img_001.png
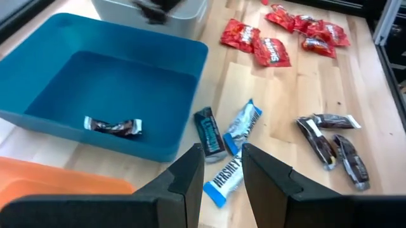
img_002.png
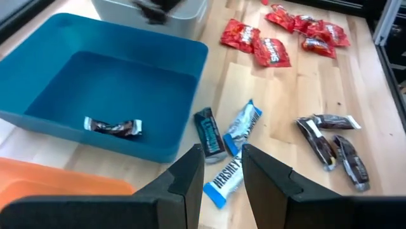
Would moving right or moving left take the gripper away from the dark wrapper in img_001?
left

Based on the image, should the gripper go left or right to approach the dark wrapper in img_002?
right

